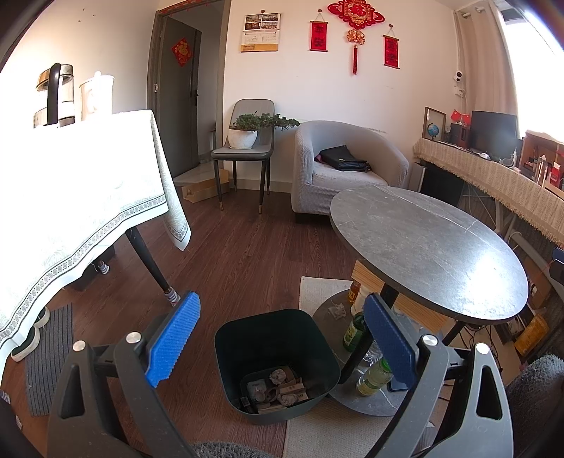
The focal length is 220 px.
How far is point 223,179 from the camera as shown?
1.829m

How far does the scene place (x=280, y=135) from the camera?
1665 millimetres

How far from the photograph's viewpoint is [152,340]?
6.8cm

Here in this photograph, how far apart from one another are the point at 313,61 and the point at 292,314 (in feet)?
5.923

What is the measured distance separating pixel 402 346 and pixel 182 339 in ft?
0.324

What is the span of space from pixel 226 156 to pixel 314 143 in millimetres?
633

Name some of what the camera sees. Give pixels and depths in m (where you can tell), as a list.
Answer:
- cloth-covered table (71, 197)
- black bag (344, 163): 1.310 m
- dark green bin (271, 338): 0.507 m
- wood floor (247, 254): 1.125 m
- round grey bench (423, 243): 0.301 m
- green-capped bottle (375, 375): 0.351 m

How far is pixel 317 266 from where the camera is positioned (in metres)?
1.059

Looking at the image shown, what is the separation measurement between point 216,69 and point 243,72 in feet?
3.795

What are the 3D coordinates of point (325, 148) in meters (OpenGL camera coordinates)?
(0.347, 0.642, -1.530)

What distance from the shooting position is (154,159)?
0.471 meters

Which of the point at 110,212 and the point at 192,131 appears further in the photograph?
the point at 192,131

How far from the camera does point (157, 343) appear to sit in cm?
6.7

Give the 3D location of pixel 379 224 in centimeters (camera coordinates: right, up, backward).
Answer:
(17.4, 1.5, -35.0)

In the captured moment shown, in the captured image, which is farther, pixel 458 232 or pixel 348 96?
pixel 348 96

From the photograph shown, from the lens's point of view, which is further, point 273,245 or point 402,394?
point 273,245

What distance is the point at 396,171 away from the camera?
3.683ft

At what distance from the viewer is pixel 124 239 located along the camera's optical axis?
1.167m
